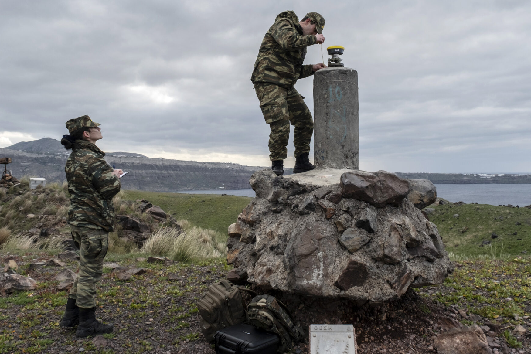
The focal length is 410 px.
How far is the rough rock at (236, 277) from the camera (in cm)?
561.7
